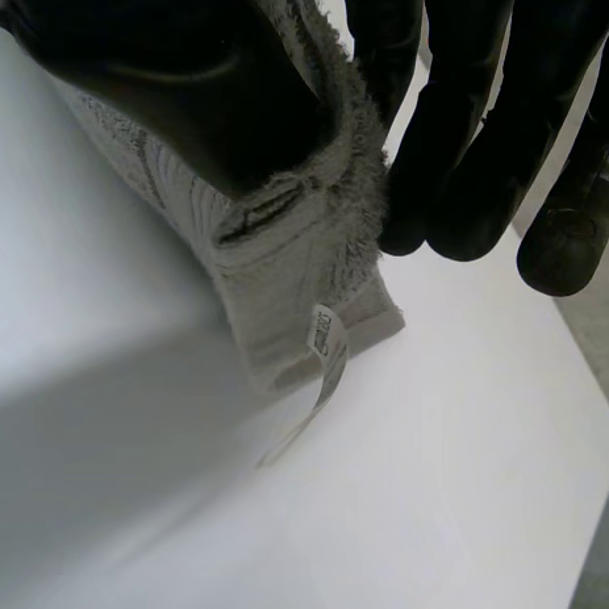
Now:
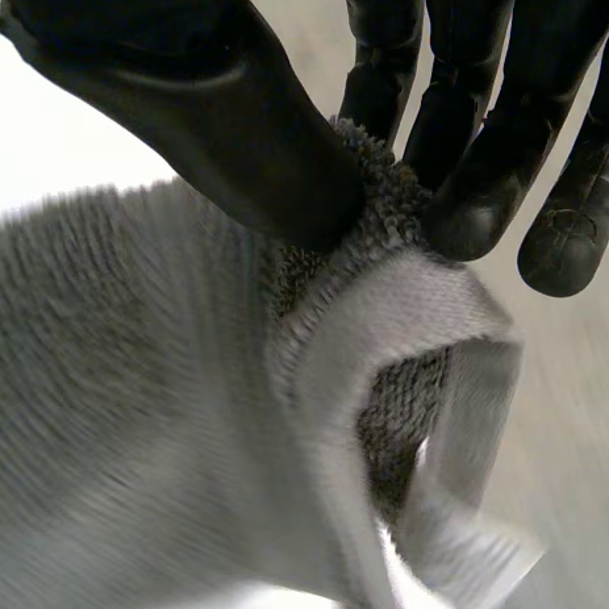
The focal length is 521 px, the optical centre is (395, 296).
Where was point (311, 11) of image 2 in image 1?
out of view
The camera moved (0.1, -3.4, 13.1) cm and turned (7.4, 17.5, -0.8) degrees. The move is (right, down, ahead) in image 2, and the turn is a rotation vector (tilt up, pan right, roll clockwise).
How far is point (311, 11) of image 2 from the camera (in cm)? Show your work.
Match in image 1: out of view, so can't triangulate
Estimated depth ~ 58.3 cm
